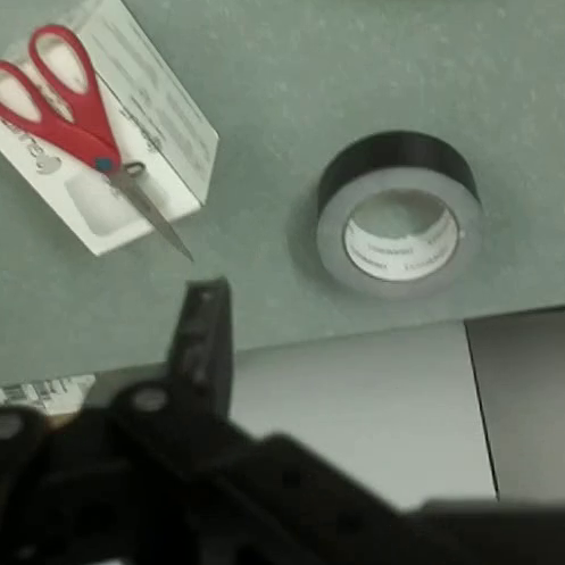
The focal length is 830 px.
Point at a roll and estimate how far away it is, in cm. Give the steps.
Position in the image: (400, 210)
Opposite edges: (399, 131), (399, 298)
Size in the image = 298 − 131 = 167 px
Real size ≈ 12.2 cm
Distance = focal length × real size ÷ size in the image = 830 × 12.2 ÷ 167 = 60.6 cm
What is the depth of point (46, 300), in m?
0.699
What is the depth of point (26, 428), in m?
0.108
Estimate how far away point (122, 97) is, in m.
0.491
